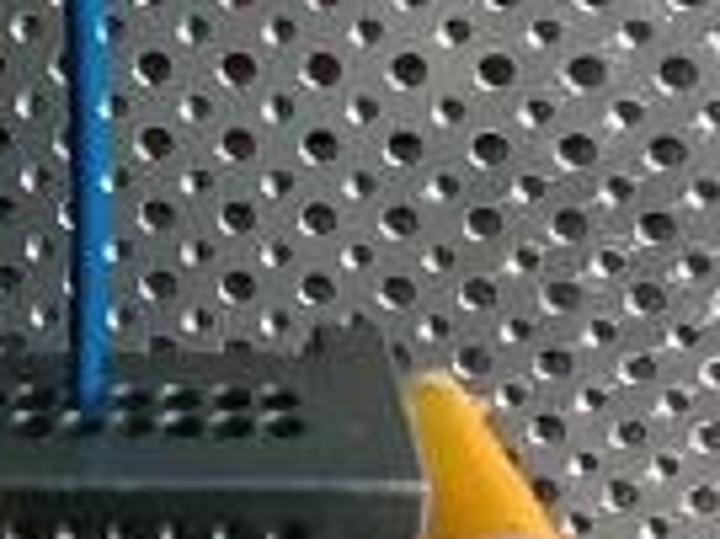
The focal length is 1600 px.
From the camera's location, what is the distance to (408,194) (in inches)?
15.64

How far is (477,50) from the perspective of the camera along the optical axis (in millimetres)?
379

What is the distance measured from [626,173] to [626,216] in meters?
0.01

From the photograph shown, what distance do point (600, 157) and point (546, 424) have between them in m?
0.08

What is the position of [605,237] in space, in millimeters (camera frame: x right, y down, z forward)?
(59, -8, 404)

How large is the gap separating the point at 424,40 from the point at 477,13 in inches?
0.53

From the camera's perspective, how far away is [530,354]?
0.42 meters

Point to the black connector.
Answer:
[130,450]

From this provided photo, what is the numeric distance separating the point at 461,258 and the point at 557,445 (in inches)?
2.44

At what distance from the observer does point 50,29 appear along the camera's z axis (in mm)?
371

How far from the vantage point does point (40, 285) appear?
1.338 feet

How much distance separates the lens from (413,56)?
0.38 meters

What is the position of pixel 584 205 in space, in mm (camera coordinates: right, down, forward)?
(53, -16, 400)

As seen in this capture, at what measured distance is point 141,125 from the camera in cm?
38.6

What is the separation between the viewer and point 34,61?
0.38 m
